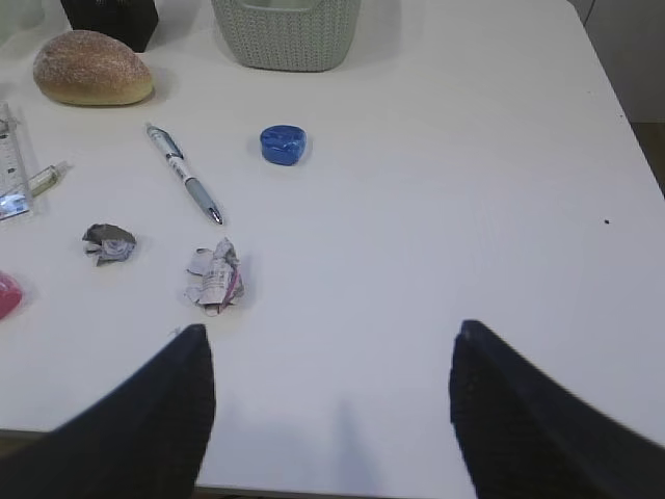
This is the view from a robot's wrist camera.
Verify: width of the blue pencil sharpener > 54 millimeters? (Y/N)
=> N
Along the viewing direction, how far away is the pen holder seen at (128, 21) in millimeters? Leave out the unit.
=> 546
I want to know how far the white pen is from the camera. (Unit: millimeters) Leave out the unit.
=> 475
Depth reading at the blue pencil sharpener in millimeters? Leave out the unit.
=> 464
